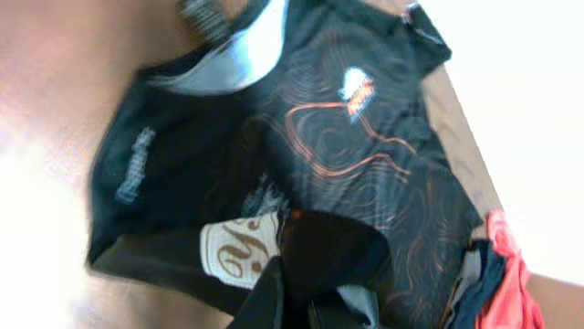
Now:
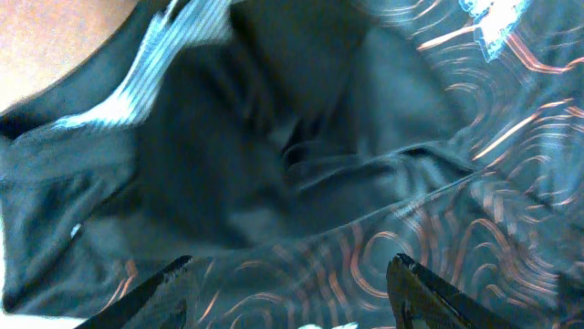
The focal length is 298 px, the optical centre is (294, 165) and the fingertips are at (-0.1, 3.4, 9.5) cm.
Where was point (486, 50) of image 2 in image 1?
[350, 118]
